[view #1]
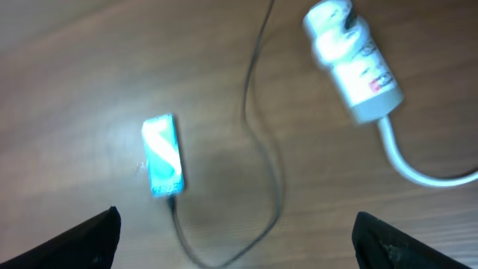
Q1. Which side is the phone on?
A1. left

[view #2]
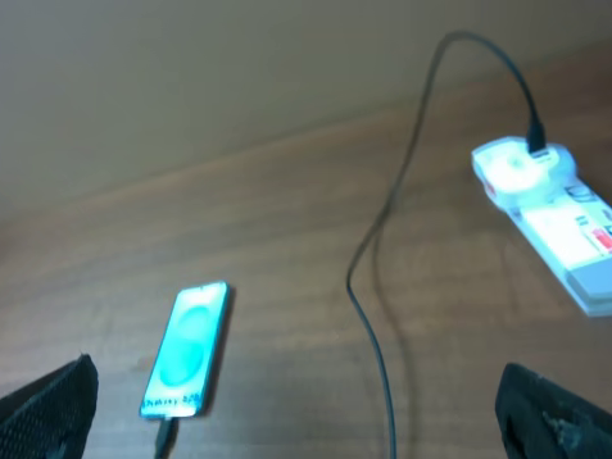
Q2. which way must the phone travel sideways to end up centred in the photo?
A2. right

